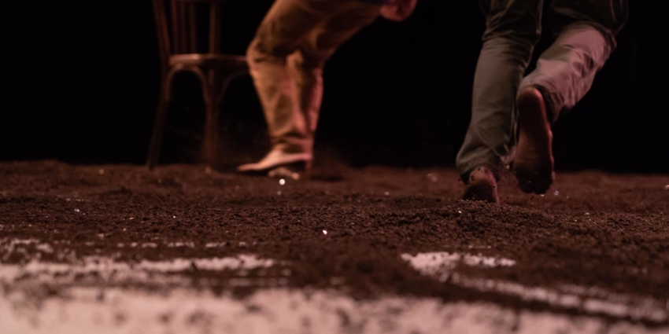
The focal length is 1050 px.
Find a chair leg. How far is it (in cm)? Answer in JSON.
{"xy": [212, 120], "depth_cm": 459.5}
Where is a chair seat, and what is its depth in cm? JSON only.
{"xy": [209, 60], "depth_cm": 448.2}
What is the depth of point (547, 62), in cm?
308.0
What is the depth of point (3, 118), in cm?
535.2
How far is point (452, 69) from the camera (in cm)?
530.7
